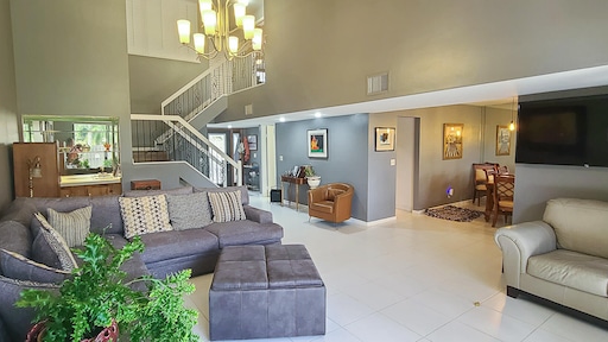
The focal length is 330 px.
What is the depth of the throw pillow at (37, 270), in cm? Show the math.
Edge pixels: (0, 251), (67, 277)
True size ~ 38.2 cm
Size in pixels = sqrt((67 - 0)**2 + (277 - 251)**2) = 72 px
Distance = focal length * true size / size in pixels = 330 * 38.2 / 72 = 175.1 cm
